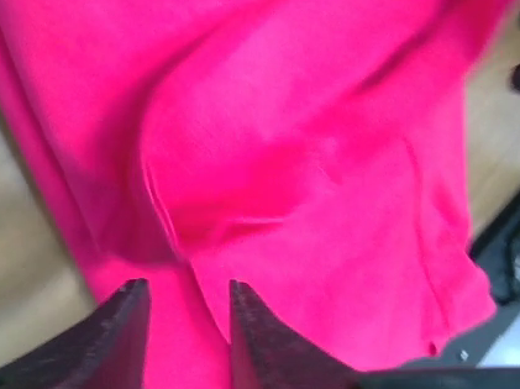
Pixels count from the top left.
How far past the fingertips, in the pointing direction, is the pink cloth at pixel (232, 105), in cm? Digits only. 6.5
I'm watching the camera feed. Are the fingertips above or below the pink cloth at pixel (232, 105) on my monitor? below
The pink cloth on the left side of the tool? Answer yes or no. no
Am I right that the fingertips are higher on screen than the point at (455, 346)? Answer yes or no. yes
